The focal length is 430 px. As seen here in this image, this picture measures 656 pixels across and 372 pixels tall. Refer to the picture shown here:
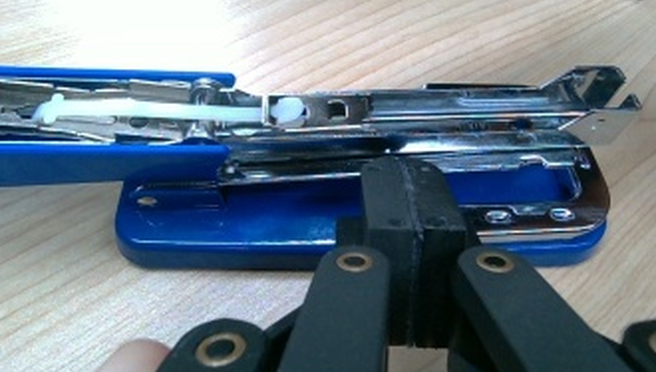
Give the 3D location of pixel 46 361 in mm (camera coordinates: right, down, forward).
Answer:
(-64, 40, 101)

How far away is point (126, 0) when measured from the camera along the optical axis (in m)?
0.177

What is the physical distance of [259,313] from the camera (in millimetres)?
109

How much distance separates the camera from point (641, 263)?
121 millimetres

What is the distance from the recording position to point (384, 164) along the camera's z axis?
0.091 m

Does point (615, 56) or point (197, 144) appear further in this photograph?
point (615, 56)

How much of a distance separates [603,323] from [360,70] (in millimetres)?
113

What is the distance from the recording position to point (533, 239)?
110mm

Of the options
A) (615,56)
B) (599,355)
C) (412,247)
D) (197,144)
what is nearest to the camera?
(599,355)

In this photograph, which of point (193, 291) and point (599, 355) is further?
point (193, 291)

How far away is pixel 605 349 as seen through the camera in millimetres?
49

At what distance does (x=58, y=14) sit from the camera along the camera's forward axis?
17.0 cm

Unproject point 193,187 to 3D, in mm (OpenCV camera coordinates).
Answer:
(-32, 0, 107)

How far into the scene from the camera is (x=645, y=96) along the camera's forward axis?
0.161 m

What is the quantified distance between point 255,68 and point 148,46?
4.1cm

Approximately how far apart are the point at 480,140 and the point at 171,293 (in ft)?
0.288

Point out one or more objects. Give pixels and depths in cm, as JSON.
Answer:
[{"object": "shiny metal staple channel", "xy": [450, 114], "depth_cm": 10.8}]

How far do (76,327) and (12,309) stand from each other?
16 mm
